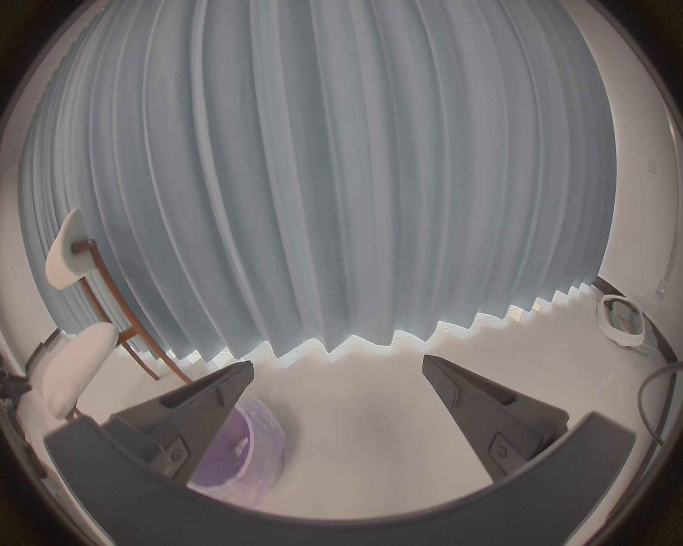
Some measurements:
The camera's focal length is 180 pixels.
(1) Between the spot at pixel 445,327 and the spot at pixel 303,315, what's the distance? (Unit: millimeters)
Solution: 613
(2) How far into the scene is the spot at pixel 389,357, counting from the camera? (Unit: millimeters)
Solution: 665
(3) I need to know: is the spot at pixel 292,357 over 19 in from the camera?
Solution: Yes
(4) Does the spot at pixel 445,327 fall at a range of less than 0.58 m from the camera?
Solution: No
